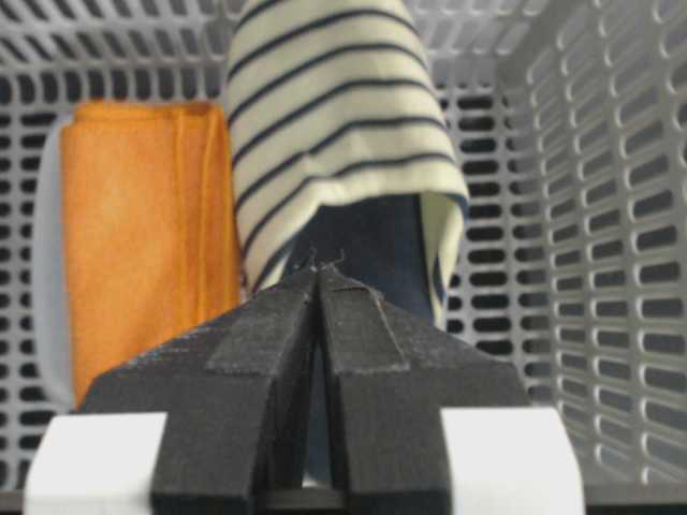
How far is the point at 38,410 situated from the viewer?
40.0cm

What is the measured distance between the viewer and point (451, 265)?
0.313 m

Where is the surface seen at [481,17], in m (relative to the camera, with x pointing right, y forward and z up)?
(0.084, 0.381, 0.132)

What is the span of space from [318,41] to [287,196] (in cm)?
7.3

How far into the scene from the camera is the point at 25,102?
422mm

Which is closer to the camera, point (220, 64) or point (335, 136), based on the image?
point (335, 136)

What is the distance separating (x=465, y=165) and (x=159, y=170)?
8.58 inches

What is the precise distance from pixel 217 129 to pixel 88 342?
0.391 ft

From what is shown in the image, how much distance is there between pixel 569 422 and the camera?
1.381 feet

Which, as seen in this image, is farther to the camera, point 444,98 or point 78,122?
point 444,98

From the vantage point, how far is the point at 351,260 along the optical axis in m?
0.326

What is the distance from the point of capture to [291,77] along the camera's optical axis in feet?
0.990

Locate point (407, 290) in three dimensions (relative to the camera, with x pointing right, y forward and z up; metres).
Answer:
(0.036, 0.321, -0.017)

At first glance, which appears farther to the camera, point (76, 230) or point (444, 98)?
point (444, 98)

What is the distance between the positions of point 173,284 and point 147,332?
0.025 meters

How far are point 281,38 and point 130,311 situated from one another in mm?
146

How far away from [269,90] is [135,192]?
8.2 cm

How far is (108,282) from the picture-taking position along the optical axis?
0.326m

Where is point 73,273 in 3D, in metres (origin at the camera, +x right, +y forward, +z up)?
(-0.123, 0.327, -0.010)

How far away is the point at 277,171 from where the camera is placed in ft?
0.973

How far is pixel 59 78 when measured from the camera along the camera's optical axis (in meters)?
0.418
